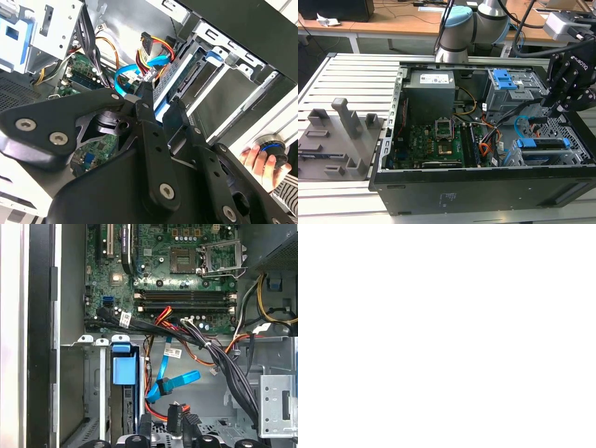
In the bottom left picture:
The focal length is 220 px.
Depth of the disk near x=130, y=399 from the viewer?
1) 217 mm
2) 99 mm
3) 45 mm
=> 1)
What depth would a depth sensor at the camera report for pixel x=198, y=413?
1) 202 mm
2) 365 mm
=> 2)
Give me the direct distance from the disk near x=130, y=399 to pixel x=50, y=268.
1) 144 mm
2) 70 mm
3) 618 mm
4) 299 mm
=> 1)
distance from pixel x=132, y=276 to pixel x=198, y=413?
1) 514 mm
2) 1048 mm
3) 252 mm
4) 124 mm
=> 3)
